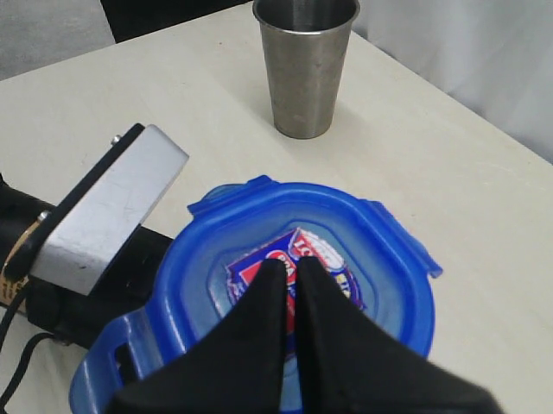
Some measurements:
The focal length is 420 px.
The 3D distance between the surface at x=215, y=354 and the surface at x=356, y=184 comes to thirty-five centimetres.
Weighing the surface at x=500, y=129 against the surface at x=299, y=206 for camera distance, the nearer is the surface at x=299, y=206.
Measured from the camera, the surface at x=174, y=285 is fourteen centimetres away.
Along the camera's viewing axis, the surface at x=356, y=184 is forty-one centimetres out.
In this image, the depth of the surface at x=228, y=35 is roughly sixty centimetres.
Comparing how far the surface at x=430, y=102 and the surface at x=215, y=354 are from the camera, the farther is the surface at x=430, y=102.
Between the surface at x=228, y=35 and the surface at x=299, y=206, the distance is forty-nine centimetres.
